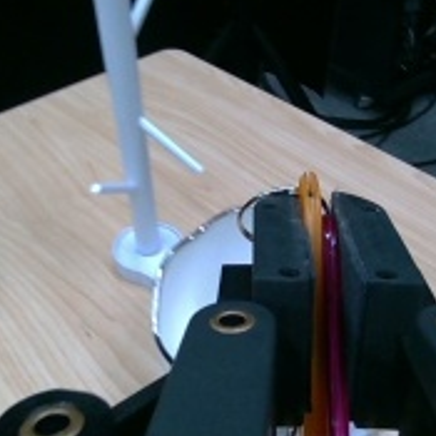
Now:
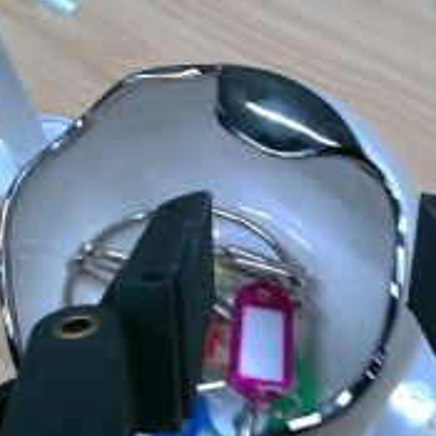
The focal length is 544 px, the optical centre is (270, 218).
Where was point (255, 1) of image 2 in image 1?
[295, 160]
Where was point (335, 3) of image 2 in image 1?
[348, 167]
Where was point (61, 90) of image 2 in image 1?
[162, 207]
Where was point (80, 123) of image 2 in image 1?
[201, 229]
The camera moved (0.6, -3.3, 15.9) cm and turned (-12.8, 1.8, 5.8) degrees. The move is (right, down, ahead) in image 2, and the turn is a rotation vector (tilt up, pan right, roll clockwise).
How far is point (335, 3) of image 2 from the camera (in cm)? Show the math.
Same point in image 1: (348, 167)
Lens distortion: small
Corrected for the turn = (348, 167) rotated by (12.8, -1.8, -5.8) degrees = (322, 33)
Shift in y = 33 - 3 = 30 px
Pixels from centre = 33 - 218 = -185 px
Depth = (focal length * move down - pixels from centre * move ahead) / shift = (544 * (-3.3) - (-185) * 15.9) / 30 = (-1795.2 - (-2941.5)) / 30 = 1146.3 / 30 = 38.2 cm
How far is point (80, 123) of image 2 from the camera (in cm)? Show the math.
Same point in image 1: (201, 229)
Lens distortion: small
Corrected for the turn = (201, 229) rotated by (12.8, -1.8, -5.8) degrees = (177, 114)
Shift in x = 177 - 80 = 97 px
Pixels from centre = 177 - 270 = -93 px
Depth = (focal length * move right - pixels from centre * move ahead) / shift = (544 * 0.6 - (-93) * 15.9) / 97 = (326.4 - (-1478.7)) / 97 = 1805.1 / 97 = 18.6 cm
